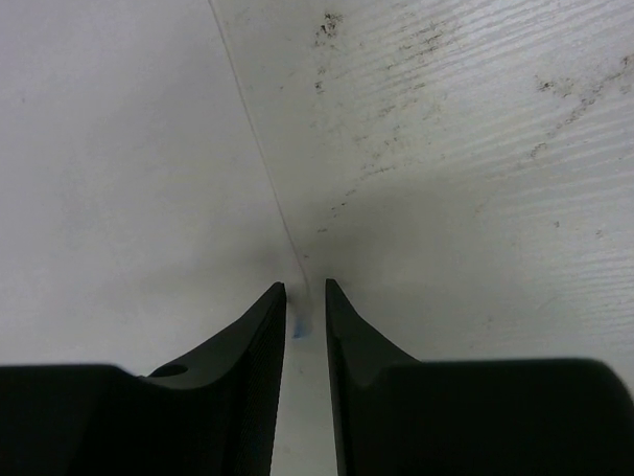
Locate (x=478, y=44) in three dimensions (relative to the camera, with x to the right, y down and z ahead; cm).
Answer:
(4.8, -5.7, 12.0)

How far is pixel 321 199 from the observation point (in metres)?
0.145

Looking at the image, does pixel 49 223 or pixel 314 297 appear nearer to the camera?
pixel 314 297

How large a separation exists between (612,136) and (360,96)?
0.244 ft

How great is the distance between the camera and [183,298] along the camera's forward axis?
172 mm

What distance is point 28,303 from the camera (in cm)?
19.9

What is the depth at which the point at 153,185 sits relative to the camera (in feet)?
0.534

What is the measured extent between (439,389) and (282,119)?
0.123 metres

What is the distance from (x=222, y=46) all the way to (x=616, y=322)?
158mm

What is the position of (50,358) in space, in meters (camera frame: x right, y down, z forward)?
(-0.134, 0.060, 0.204)

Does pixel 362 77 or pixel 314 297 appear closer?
pixel 362 77

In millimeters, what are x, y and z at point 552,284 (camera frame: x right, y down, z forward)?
(75, 15, 130)

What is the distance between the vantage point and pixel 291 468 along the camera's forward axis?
0.585ft

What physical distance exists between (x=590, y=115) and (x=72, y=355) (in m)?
0.234

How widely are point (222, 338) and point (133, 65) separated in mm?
115

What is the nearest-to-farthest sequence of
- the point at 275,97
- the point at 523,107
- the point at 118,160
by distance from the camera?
1. the point at 523,107
2. the point at 275,97
3. the point at 118,160

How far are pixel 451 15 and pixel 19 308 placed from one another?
8.95 inches

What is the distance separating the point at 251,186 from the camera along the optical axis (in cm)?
15.1

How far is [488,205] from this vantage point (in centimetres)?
13.0

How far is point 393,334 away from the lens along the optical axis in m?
0.150

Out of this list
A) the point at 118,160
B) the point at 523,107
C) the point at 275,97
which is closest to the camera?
the point at 523,107

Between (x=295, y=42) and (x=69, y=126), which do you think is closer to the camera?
(x=295, y=42)

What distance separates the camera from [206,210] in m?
0.159
